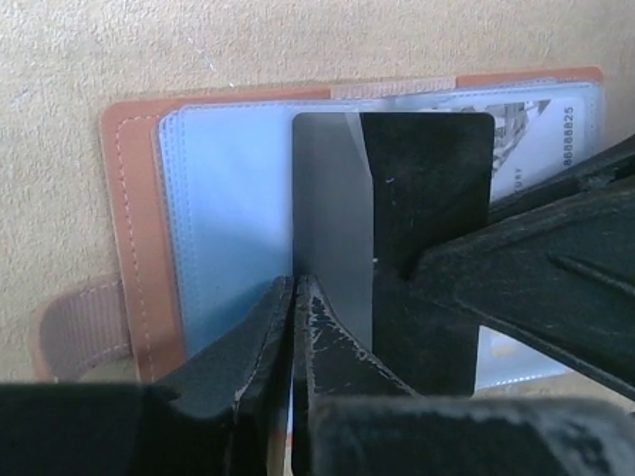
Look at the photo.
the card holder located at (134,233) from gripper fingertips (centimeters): 4.4
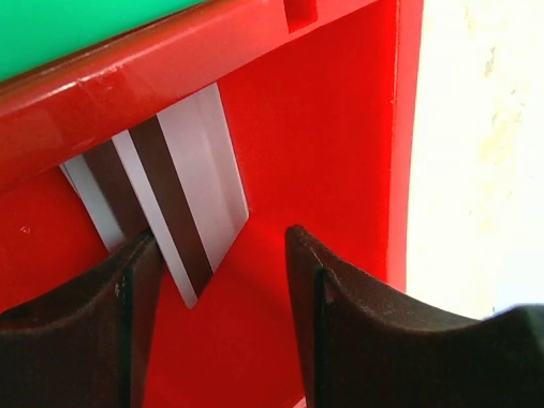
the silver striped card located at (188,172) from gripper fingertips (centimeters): 2.5
